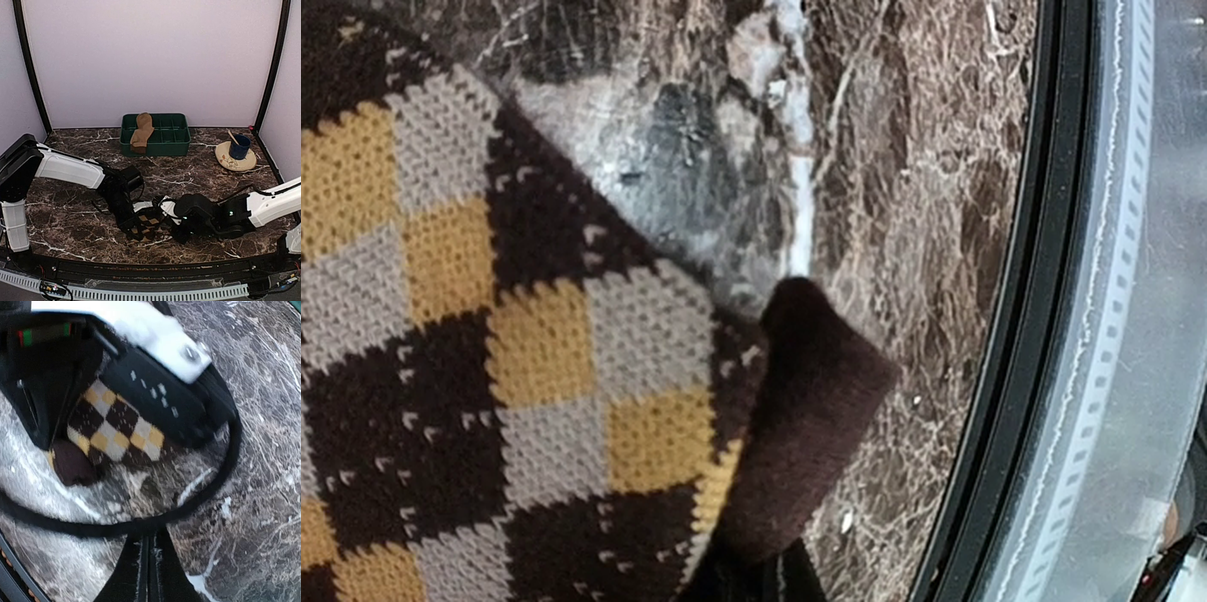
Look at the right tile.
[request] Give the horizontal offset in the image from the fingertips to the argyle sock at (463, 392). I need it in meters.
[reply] Roughly 0.032 m left.
